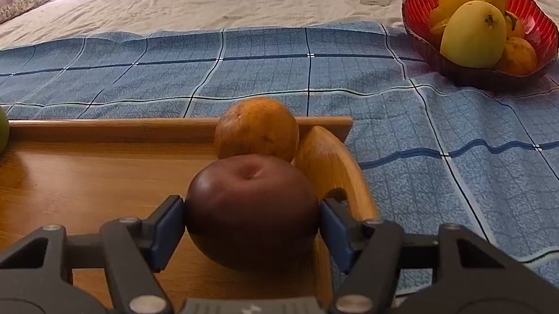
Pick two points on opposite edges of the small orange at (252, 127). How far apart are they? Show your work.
Actual span ≈ 5.0 cm
Endpoints: (216, 126), (299, 130)
Span in the image = √((299 - 216)² + (130 - 126)²) = 83 px
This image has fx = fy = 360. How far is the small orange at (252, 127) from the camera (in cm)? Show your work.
Depth = focal length × actual span / span in the image = 360 × 5.0 / 83 = 21.7 cm
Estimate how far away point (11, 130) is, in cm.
27.4
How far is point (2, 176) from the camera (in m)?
0.24
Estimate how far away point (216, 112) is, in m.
0.31
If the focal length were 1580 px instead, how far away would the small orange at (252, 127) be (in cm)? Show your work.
Depth = focal length × actual span / span in the image = 1580 × 5.0 / 83 = 95.2 cm
